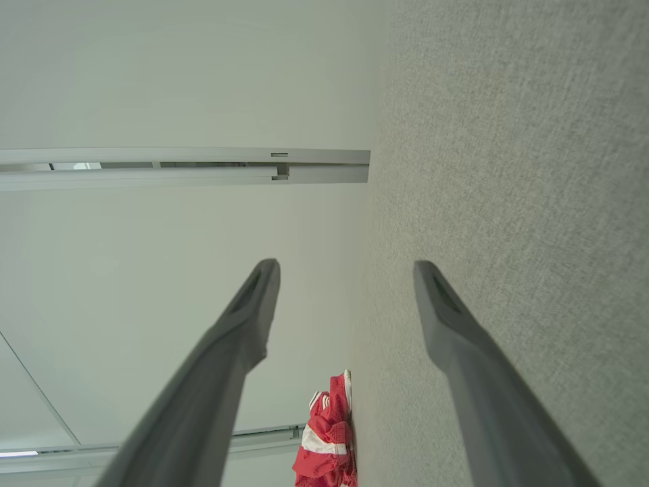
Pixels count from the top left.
Operator: What's the camera's distance to the spot at (336, 82)?
Robot: 646 millimetres.
Operator: Less than 2000 millimetres between the lens and the spot at (177, 259)?
Robot: Yes.
Operator: Depth check: which is nearer the camera, the spot at (493, 236) or the spot at (119, 129)?
Robot: The spot at (493, 236).
Operator: Is the spot at (562, 302) in excess of 50 millimetres from the lens?
Robot: Yes.
Operator: Can you tell me whether the spot at (574, 336) or the spot at (267, 138) is closer to the camera?
Robot: The spot at (574, 336).
Operator: Q: distance between the spot at (562, 302) and the spot at (267, 138)?
Robot: 651 millimetres.
